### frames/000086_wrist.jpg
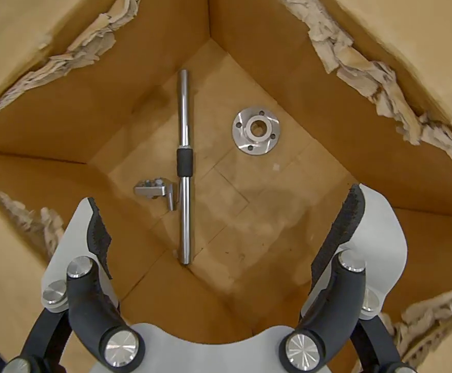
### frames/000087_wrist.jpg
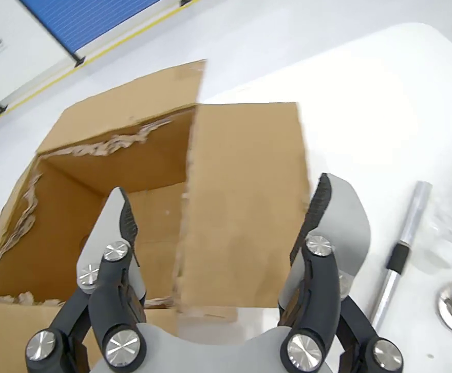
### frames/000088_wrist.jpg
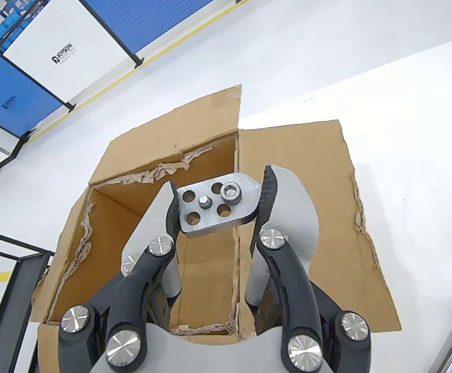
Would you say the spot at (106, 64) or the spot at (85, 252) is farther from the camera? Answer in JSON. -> {"estimate": "spot at (106, 64)"}
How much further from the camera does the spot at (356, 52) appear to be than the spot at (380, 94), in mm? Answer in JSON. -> {"estimate_mm": 914}
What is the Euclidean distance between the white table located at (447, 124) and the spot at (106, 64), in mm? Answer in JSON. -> {"estimate_mm": 3468}
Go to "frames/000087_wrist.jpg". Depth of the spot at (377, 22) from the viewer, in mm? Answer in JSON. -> {"estimate_mm": 1347}
